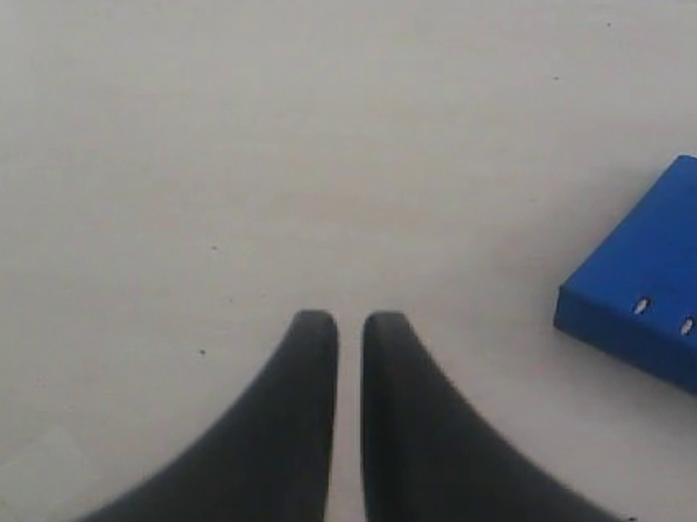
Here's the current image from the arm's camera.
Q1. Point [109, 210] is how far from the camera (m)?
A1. ~0.442 m

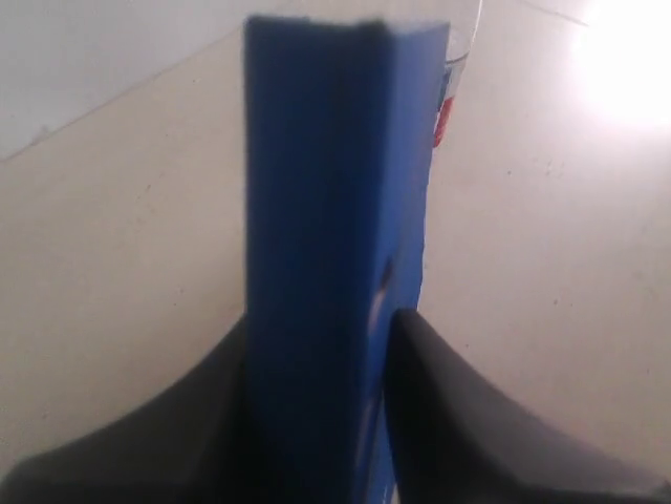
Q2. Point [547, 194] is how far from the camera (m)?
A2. ~0.481 m

